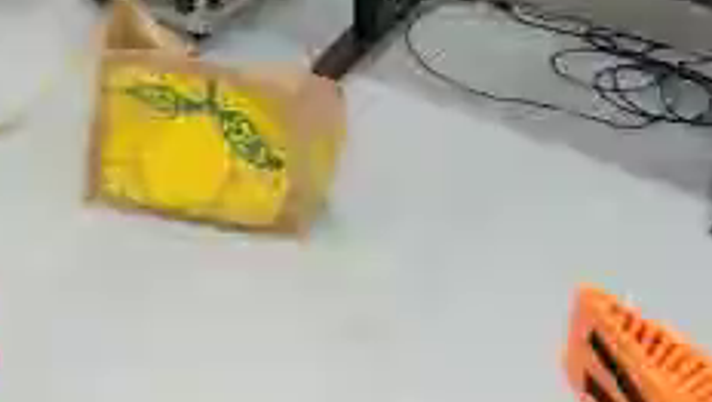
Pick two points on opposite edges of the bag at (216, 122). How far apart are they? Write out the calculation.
True span ≈ 43.6 cm
Endpoints: (96, 97), (342, 149)
Apparent span = √((342 - 96)² + (149 - 97)²) = 251 px
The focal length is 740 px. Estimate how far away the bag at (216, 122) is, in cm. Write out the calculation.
Distance = focal length × true span / apparent span = 740 × 43.6 / 251 = 128.5 cm
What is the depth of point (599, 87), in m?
1.671
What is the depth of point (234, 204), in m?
1.298
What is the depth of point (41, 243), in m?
1.313
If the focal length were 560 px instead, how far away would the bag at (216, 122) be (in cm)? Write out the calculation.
Distance = focal length × true span / apparent span = 560 × 43.6 / 251 = 97.3 cm
